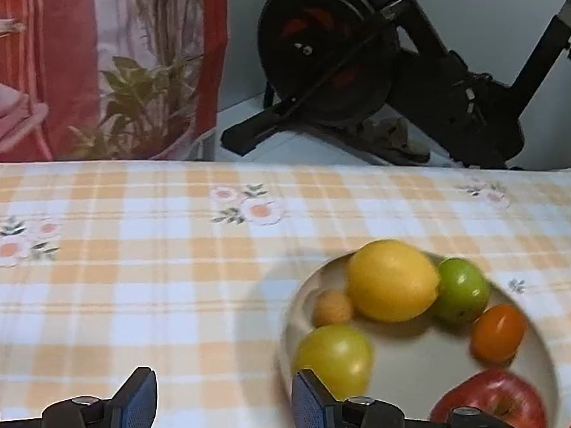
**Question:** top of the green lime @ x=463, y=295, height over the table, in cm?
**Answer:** 4.5 cm

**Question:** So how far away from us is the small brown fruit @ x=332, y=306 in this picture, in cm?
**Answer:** 30.4 cm

